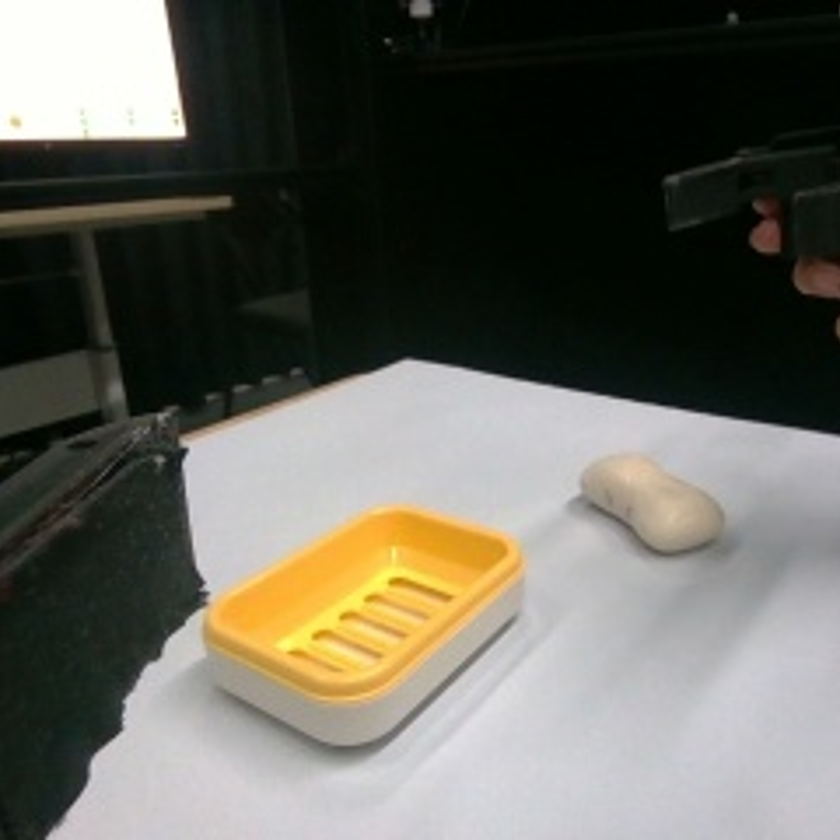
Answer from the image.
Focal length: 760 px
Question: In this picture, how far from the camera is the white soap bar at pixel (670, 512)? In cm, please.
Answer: 41.0 centimeters

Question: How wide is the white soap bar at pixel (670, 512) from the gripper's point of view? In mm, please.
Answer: 34 millimeters

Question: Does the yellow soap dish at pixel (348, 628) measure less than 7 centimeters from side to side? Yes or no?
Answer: no

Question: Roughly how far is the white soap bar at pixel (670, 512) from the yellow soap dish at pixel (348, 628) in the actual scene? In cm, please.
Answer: 18.0 centimeters

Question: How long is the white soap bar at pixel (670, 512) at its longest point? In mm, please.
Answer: 84 millimeters

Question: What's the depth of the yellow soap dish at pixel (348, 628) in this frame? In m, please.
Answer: 0.345 meters

